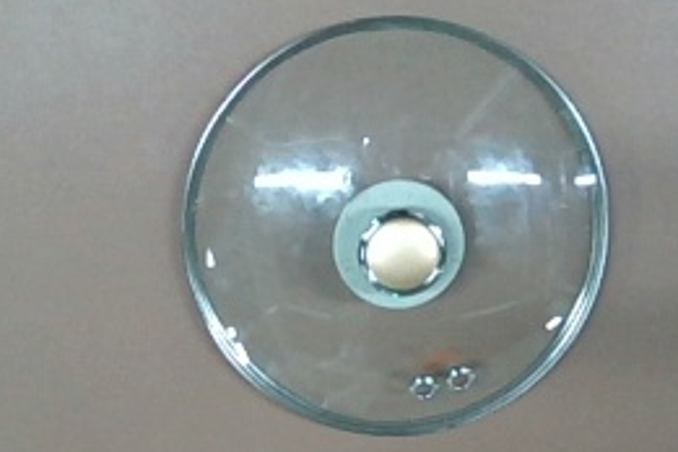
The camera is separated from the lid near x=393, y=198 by 21.0 in.
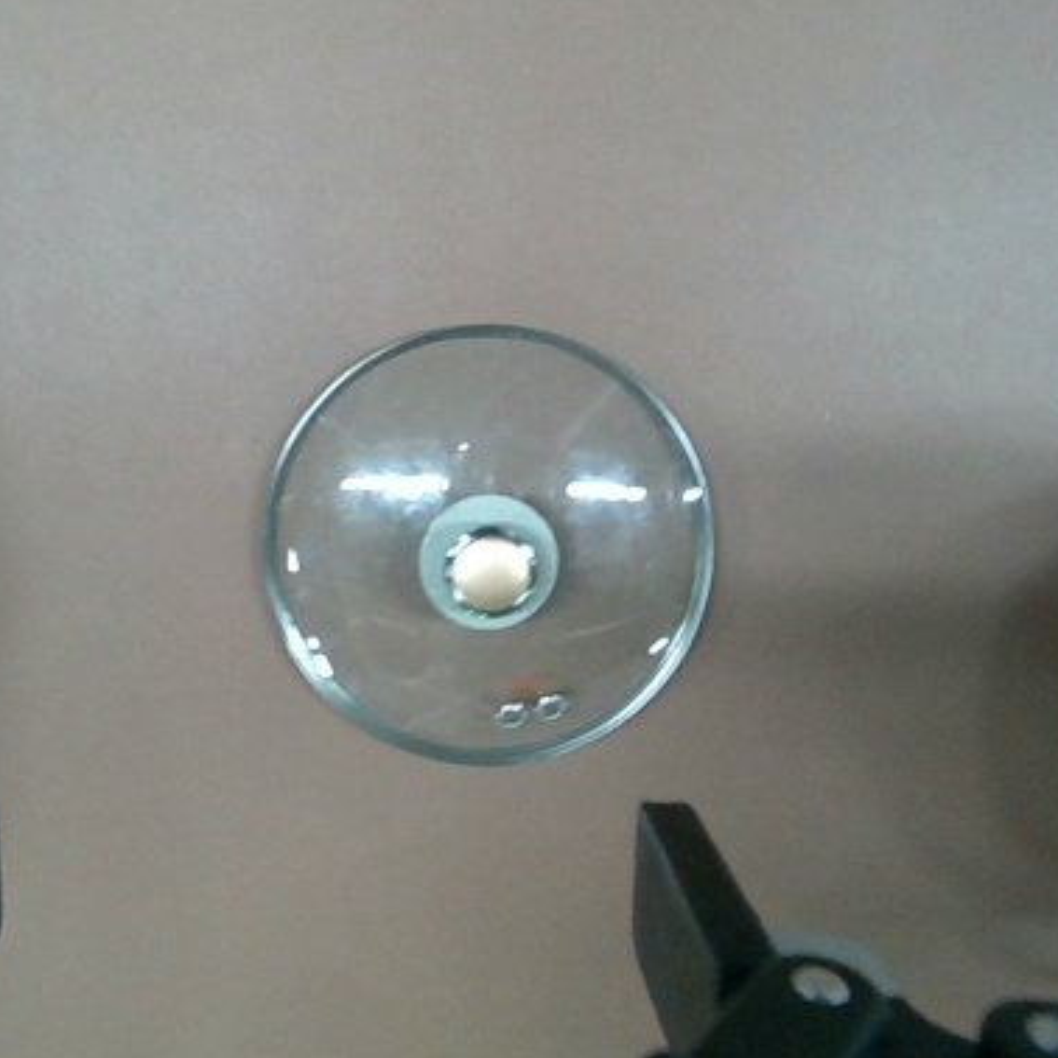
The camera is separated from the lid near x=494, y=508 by 21.7 in.
